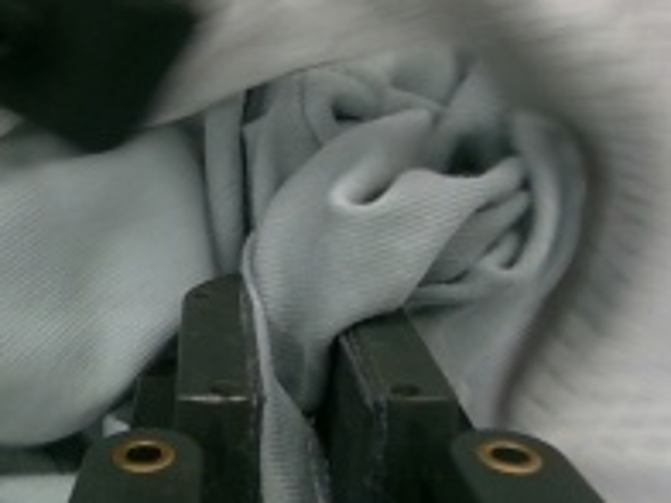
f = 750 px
How far are the pale grey-blue knit cloth at x=11, y=326 and pixel x=70, y=251 from each other? (Unit: centimeters) Format: JSON
Answer: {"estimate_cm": 1.3}
Work out how far the pale grey-blue knit cloth at x=11, y=326 is from the camera's viewpoint. (Unit: centimeters) Format: JSON
Answer: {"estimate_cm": 8.8}
How far is pixel x=97, y=251 from where the picture was taken? (Unit: centimeters) Format: JSON
Answer: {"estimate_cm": 10.0}
How far apart, point to point, are pixel x=237, y=412 and pixel x=535, y=121? (Unit: centimeters) Format: JSON
Answer: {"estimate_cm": 6.1}
In this photo, does pixel x=535, y=121 lie less than 5.5 centimeters from the point the shot was taken from? Format: JSON
Answer: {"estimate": false}
Distance between pixel x=18, y=285 and pixel x=97, y=251 please
(Unit: centimeters) Format: JSON
Answer: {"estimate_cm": 1.3}
Tell me the distance from the viewpoint to pixel x=70, y=251. (Unit: centimeters) Format: JSON
Answer: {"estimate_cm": 9.6}
